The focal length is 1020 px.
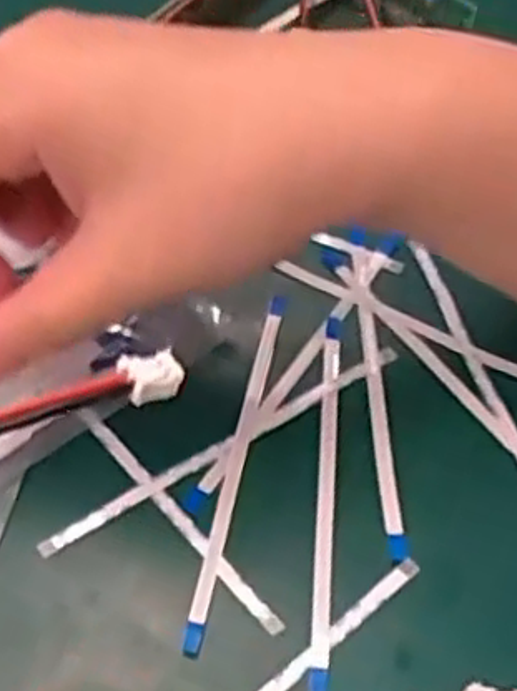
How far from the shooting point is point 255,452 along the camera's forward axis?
0.938ft

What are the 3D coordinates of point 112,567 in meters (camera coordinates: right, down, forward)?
(-0.038, 0.058, 0.260)

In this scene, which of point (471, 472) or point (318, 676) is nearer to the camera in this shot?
point (318, 676)

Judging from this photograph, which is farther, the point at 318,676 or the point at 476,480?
the point at 476,480

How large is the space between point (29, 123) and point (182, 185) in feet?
0.110

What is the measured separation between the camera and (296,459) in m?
0.285

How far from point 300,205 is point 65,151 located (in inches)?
2.01

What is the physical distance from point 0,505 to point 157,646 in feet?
0.191

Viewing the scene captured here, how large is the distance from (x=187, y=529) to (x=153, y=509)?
0.036ft

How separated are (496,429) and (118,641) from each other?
122 millimetres

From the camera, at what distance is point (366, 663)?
0.814 feet

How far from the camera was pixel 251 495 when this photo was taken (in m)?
0.277

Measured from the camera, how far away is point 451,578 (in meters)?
0.265

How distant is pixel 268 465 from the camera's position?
284 mm

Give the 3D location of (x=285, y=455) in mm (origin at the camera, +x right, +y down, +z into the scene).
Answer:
(8, 31, 286)

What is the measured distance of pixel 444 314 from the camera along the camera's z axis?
31.4cm

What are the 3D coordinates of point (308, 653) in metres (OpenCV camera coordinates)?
(0.013, 0.077, 0.248)

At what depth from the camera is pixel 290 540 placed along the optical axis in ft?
0.881

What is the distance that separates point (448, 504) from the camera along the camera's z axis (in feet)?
0.909

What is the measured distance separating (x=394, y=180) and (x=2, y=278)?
0.328ft

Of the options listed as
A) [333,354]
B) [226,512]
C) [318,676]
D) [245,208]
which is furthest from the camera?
[333,354]

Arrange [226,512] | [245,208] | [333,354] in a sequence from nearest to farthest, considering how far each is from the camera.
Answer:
[245,208] < [226,512] < [333,354]
